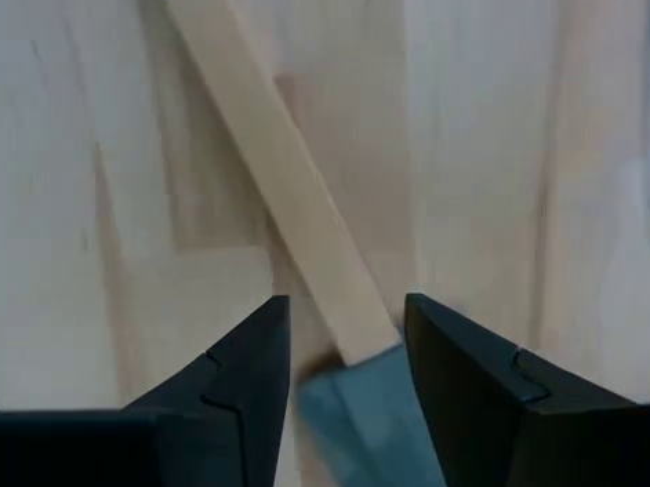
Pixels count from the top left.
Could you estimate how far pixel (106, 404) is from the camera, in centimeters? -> It's about 14.9 centimeters away.
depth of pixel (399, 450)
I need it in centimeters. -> Roughly 15.4 centimeters from the viewpoint.
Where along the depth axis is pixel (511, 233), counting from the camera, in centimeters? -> Its depth is about 13.9 centimeters.
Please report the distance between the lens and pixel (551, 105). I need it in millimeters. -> Somewhere near 129 millimeters.
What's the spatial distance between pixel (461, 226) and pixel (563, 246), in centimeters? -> Estimated: 3.3 centimeters.
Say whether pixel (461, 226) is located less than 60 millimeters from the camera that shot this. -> nope
